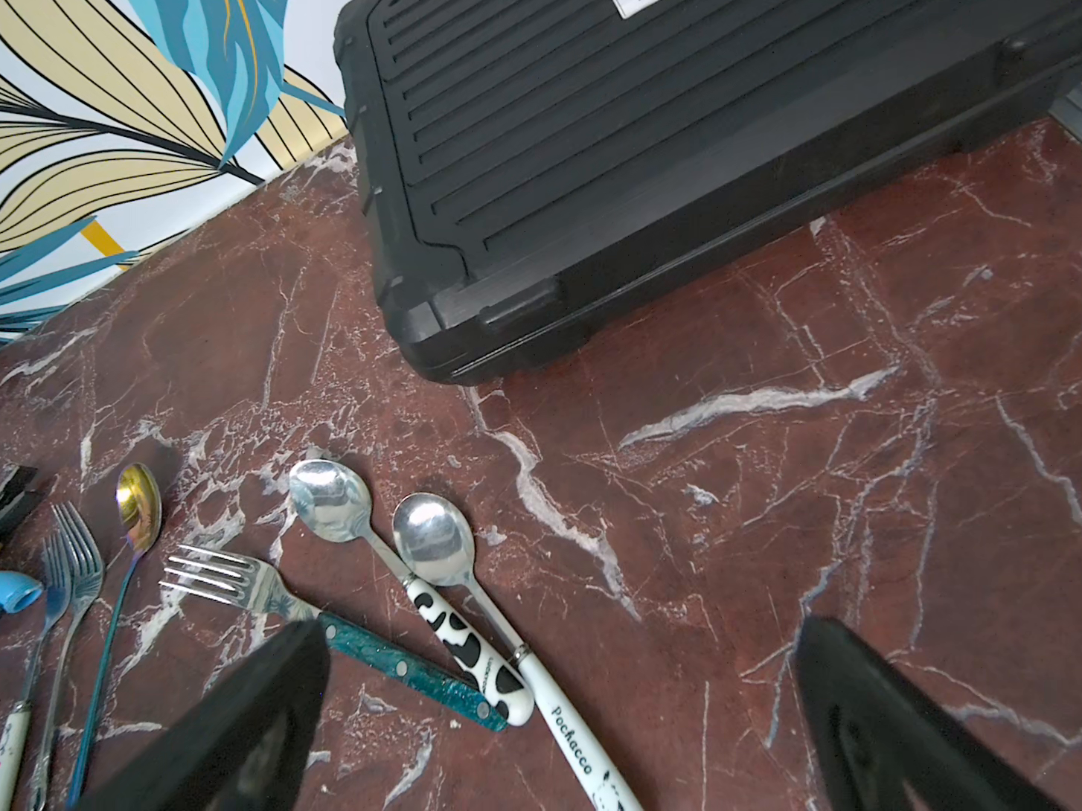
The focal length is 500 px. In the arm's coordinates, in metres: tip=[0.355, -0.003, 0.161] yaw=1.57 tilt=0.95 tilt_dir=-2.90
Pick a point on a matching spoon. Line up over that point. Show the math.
Matching spoon: pixel (434, 536)
Where the gripper would land: (669, 627)
Error right in the image: about -0.110 m
Error up in the image: about 0.037 m
Image right, in the arm's axes = (cos(yaw), sin(yaw)) = (cos(1.57), sin(1.57)) = (0.001, 1.000)
Image up, in the arm's axes = (-sin(yaw), cos(yaw)) = (-1.000, 0.001)
Move = error right * image right + error up * image up = -0.110 * (0.001, 1.000) + 0.037 * (-1.000, 0.001) = (-0.037, -0.110) m
Target = tip + move = (0.355, -0.003) + (-0.037, -0.110) = (0.318, -0.113) m
Length of the move = sqrt((-0.037)^2 + (-0.110)^2) = 0.116 m
Lined up before the move (within 0.02 m)? 0.116 >= 0.02, so no
